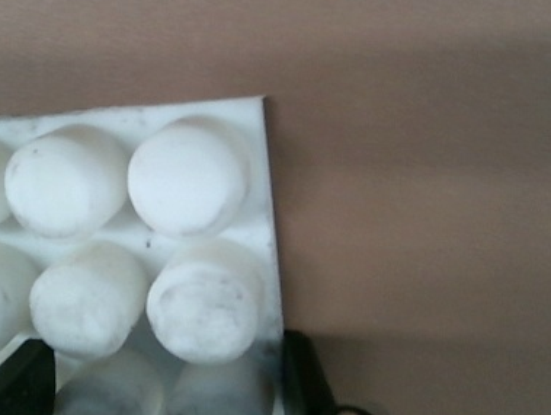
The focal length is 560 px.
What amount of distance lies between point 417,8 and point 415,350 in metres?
0.09

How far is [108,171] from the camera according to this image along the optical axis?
127 millimetres

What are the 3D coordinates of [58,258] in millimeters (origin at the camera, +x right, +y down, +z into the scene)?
(-55, 13, 138)

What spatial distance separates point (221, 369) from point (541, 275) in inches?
3.15

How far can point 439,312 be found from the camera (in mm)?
149

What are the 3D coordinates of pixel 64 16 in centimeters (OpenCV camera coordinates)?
(-5.3, -4.8, 13.3)

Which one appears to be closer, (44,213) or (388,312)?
(44,213)

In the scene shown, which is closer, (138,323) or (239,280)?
(239,280)

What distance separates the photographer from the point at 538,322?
0.485ft

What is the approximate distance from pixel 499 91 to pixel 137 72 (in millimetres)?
85

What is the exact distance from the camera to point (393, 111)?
13.4cm

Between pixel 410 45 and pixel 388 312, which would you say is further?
pixel 388 312

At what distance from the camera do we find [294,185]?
142 millimetres

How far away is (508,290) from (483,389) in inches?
1.11

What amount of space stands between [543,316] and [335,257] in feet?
0.17

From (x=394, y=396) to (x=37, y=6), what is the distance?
0.454ft

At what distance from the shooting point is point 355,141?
13.7 centimetres

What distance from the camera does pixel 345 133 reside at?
0.14 metres

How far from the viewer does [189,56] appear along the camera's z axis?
5.28 inches

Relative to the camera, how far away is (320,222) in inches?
5.67

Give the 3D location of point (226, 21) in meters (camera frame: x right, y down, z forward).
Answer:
(-0.012, -0.044, 0.131)
